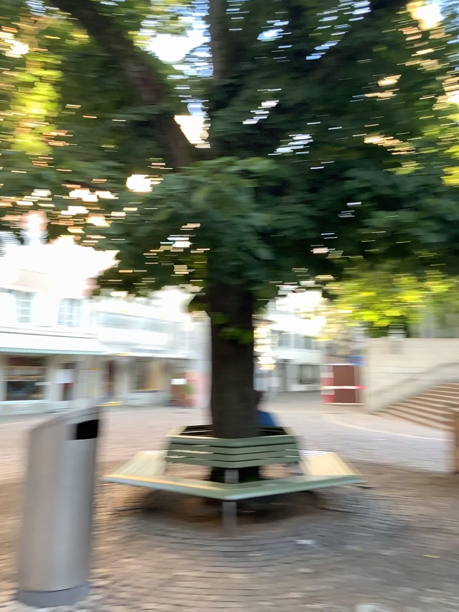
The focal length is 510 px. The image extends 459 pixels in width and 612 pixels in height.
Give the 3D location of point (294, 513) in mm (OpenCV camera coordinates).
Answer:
(622, 2039, 4836)

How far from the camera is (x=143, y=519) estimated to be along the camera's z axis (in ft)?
15.4

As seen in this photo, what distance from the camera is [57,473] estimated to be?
3.10m

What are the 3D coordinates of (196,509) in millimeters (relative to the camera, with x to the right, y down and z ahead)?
(-316, 2042, 4953)

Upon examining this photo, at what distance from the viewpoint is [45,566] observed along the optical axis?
316 cm

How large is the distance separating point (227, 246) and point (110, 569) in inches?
113

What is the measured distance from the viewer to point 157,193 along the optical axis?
13.3 feet

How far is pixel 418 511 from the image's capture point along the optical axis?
498cm

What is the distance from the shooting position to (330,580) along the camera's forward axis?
3.44m

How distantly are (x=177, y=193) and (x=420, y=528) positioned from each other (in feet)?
11.8

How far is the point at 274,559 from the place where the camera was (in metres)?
3.79

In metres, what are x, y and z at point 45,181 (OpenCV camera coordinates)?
(-1.45, -0.93, 4.03)

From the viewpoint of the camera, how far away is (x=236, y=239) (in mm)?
4719

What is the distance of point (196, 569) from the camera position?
3.61 m
